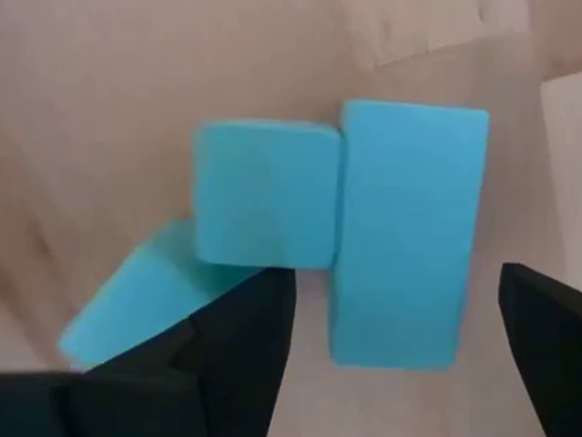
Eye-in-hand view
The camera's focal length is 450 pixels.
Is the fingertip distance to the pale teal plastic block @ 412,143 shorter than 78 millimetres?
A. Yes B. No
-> A.
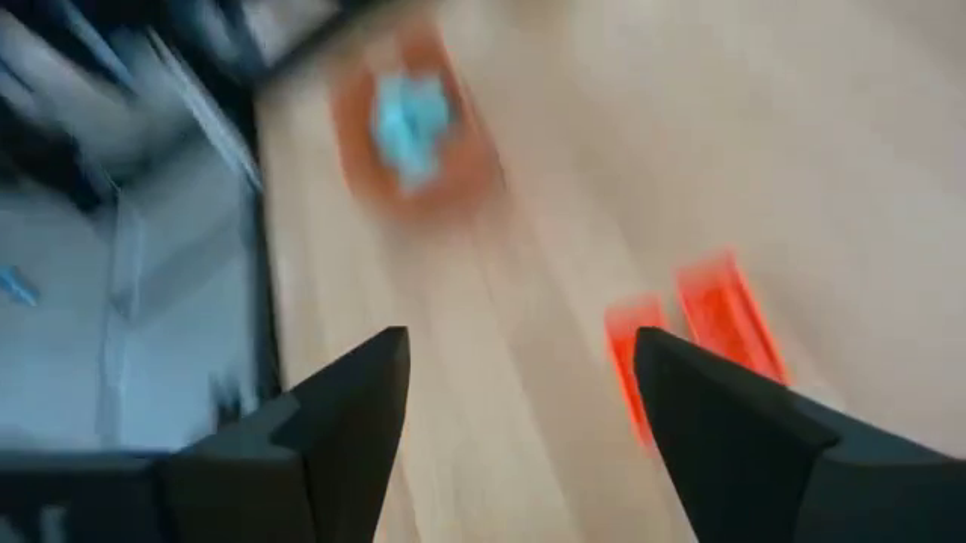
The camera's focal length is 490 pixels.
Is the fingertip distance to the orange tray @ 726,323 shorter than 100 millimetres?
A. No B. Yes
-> A.
